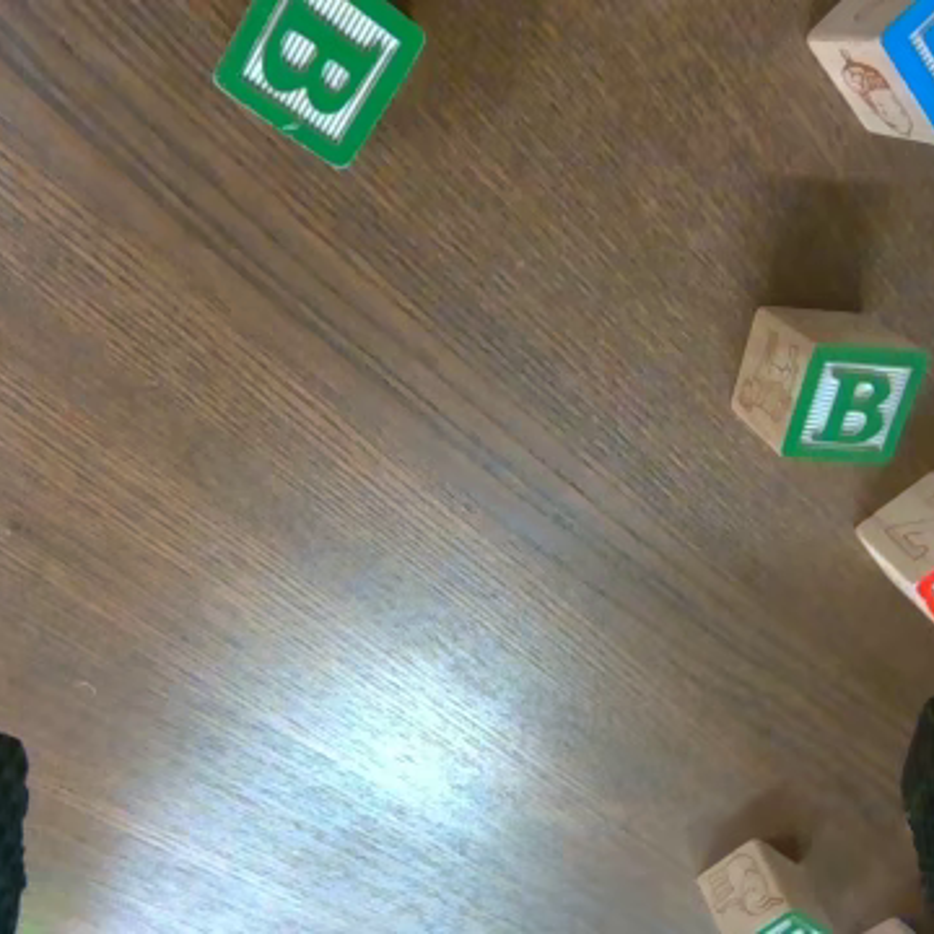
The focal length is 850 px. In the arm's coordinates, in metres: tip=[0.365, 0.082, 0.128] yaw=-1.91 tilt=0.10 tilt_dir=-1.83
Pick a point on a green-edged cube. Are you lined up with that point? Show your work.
Green-edged cube: pixel (834, 372)
Going straight down, the gripper lands at: (386, 370)
Error right in the picture ≈ 0.104 m
Error up in the picture ≈ 0.008 m
Picture right, in the arm's axes = (cos(yaw), sin(yaw)) = (cos(-1.91), sin(-1.91)) = (-0.333, -0.943)
Picture up, in the arm's axes = (-sin(yaw), cos(yaw)) = (0.943, -0.333)
Move = error right × picture right + error up × picture up = 0.104 × (-0.333, -0.943) + 0.008 × (0.943, -0.333) = (-0.027, -0.101) m
Target = tip + move = (0.365, 0.082) + (-0.027, -0.101) = (0.338, -0.019) m
Length of the move = √((-0.027)² + (-0.101)²) = 0.105 m
Lined up (within 0.02 m)? 0.105 ≥ 0.02, so no
